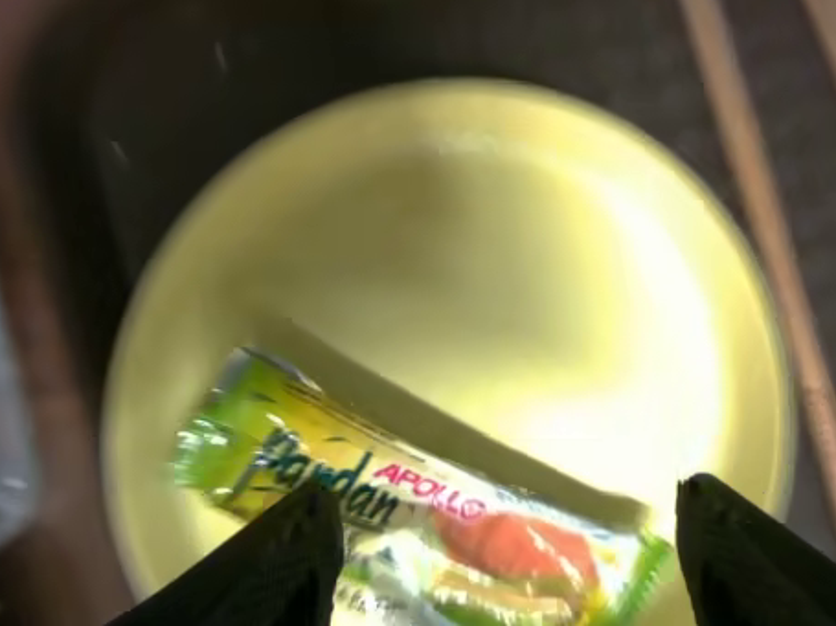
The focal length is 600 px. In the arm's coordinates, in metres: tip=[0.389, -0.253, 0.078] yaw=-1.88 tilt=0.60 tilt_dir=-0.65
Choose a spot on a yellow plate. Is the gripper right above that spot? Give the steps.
Yellow plate: at (462, 278)
Where the gripper would land: (436, 441)
Gap right in the picture ≈ 0.007 m
Gap up in the picture ≈ 0.048 m
Picture right, in the arm's axes = (cos(yaw), sin(yaw)) = (cos(-1.88), sin(-1.88)) = (-0.304, -0.953)
Picture up, in the arm's axes = (-sin(yaw), cos(yaw)) = (0.953, -0.304)
Move = gap right × picture right + gap up × picture up = 0.007 × (-0.304, -0.953) + 0.048 × (0.953, -0.304) = (0.044, -0.021) m
Target = tip + move = (0.389, -0.253) + (0.044, -0.021) = (0.433, -0.274) m
Distance to move = √(0.044² + (-0.021)²) = 0.049 m
Lined up (within 0.02 m)? 0.049 ≥ 0.02, so no
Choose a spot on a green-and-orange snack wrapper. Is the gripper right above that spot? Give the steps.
Green-and-orange snack wrapper: at (406, 498)
Where the gripper would land: (436, 441)
Gap right in the picture ≈ -0.008 m
Gap up in the picture ≈ -0.014 m
Picture right, in the arm's axes = (cos(yaw), sin(yaw)) = (cos(-1.88), sin(-1.88)) = (-0.304, -0.953)
Picture up, in the arm's axes = (-sin(yaw), cos(yaw)) = (0.953, -0.304)
Move = gap right × picture right + gap up × picture up = -0.008 × (-0.304, -0.953) + (-0.014) × (0.953, -0.304) = (-0.011, 0.012) m
Target = tip + move = (0.389, -0.253) + (-0.011, 0.012) = (0.378, -0.241) m
Distance to move = √((-0.011)² + 0.012²) = 0.016 m
Lined up (within 0.02 m)? 0.016 < 0.02, so yes
